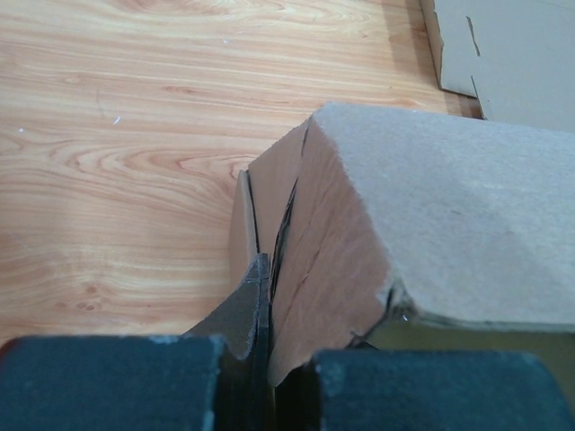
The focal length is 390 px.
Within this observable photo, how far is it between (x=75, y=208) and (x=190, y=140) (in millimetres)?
98

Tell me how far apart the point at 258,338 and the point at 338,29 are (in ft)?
1.275

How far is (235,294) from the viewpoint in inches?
4.06

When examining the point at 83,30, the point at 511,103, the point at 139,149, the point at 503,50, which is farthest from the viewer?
the point at 503,50

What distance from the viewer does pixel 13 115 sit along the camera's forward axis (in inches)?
10.64

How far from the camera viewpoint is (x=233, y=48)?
34.9 centimetres

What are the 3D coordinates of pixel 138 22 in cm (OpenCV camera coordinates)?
(-12.9, -16.6, 33.0)

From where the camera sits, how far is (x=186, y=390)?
0.099 feet

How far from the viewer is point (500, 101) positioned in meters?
0.427

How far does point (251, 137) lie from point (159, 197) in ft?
0.298

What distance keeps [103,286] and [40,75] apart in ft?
0.563

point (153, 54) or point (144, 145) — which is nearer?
point (144, 145)

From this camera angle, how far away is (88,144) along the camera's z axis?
0.278m

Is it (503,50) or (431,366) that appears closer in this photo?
(431,366)

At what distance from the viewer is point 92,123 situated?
0.935ft

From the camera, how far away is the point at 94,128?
0.932 ft

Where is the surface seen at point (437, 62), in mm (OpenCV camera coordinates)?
(158, -161, 412)
